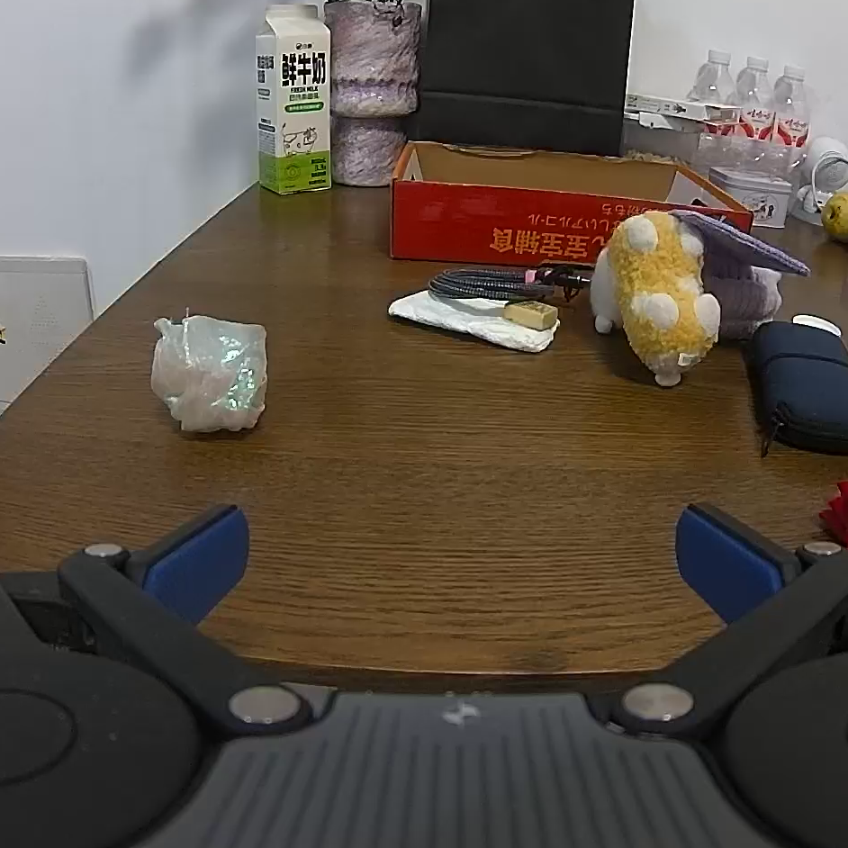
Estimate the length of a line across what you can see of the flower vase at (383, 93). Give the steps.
True size ≈ 10.8 cm
Opposite edges: (331, 93), (417, 93)
Size in pixels = 417 - 331 = 86 px
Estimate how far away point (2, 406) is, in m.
1.13
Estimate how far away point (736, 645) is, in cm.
6.9
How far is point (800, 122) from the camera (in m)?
0.87
